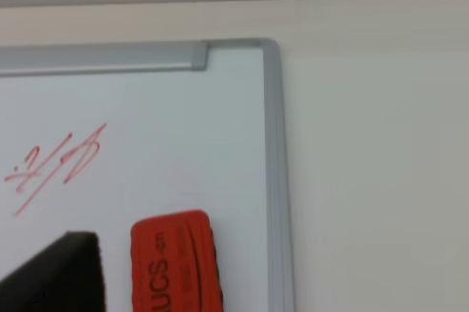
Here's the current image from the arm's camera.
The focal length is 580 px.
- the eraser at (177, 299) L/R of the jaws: Left
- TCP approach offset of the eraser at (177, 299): 19.3 centimetres
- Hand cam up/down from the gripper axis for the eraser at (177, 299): Down
